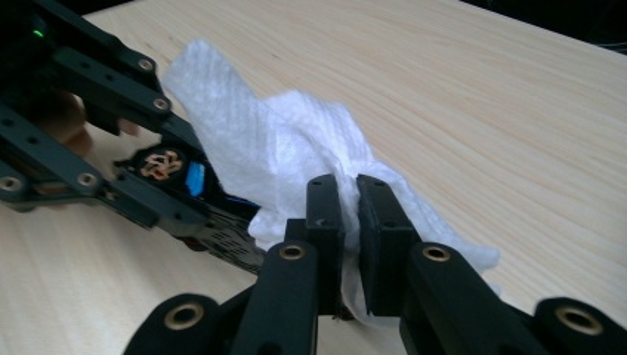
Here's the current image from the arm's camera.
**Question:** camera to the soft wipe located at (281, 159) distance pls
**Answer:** around 10.2 centimeters

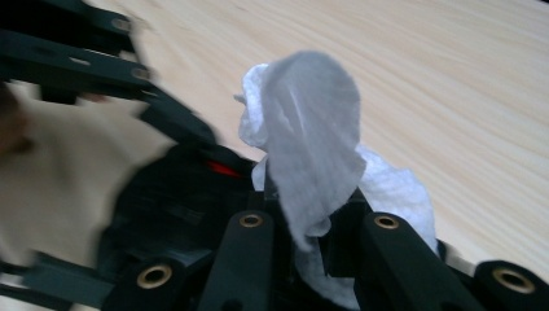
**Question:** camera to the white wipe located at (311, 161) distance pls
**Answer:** around 8.0 centimeters

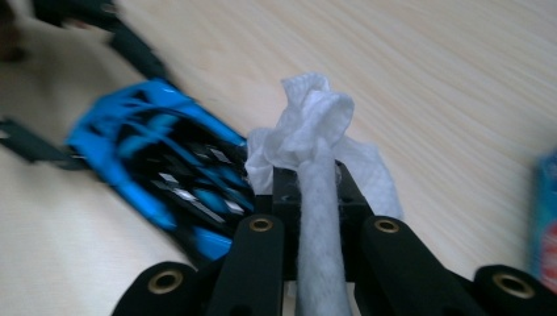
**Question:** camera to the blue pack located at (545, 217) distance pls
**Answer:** around 14.7 centimeters

